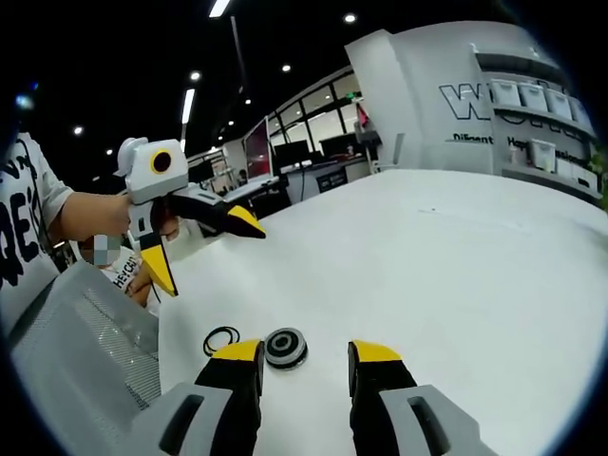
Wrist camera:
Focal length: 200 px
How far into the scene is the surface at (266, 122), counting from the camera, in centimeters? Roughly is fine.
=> 63 centimeters from the camera.
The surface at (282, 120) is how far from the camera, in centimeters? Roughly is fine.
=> It's roughly 440 centimeters from the lens.
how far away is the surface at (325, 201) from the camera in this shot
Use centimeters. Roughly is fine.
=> I'd estimate 69 centimeters.
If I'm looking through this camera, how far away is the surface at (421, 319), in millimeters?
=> 170 millimeters, roughly.
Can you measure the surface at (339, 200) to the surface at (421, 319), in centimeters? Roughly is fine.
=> Around 53 centimeters.
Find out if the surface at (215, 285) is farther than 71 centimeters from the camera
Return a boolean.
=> false
